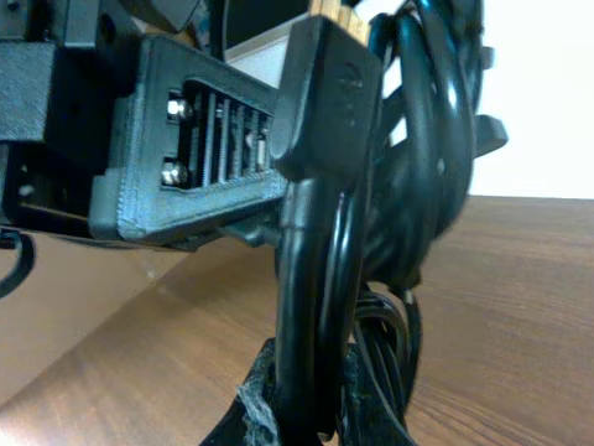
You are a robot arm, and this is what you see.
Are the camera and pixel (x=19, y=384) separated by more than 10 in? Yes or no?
yes
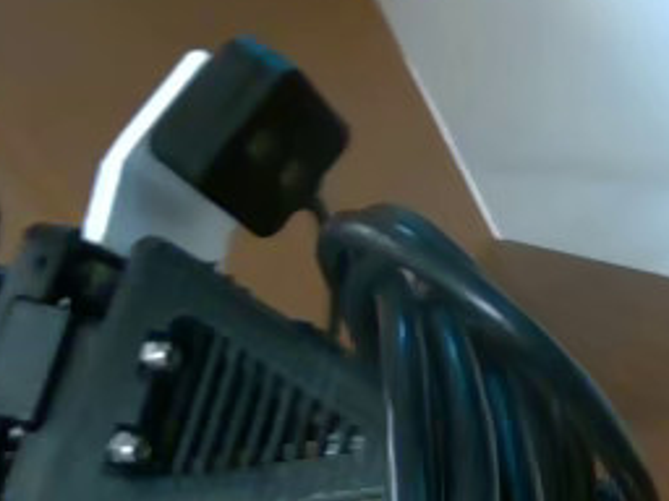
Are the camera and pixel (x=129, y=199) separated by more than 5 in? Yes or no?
yes
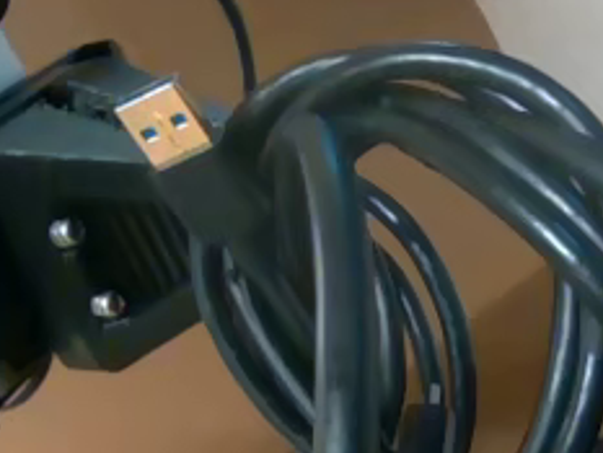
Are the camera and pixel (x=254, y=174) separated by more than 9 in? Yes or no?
no
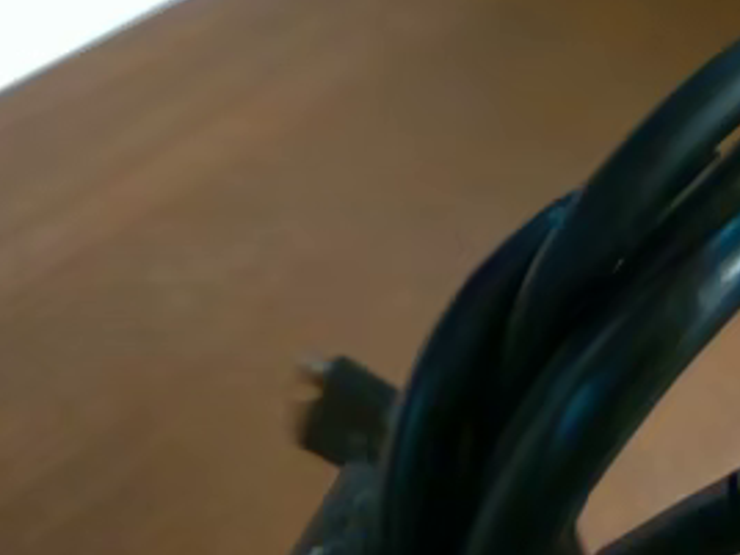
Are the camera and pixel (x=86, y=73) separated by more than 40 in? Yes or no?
no
